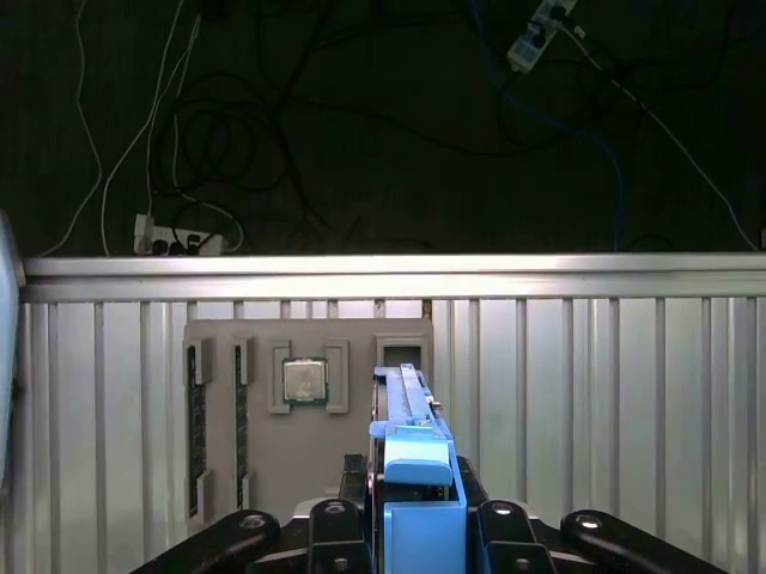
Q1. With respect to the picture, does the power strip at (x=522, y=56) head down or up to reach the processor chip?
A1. Down.

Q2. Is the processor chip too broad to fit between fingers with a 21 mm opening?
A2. Yes.

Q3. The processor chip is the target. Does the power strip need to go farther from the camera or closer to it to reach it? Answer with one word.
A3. Closer.

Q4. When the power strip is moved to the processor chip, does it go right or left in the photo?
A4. Left.

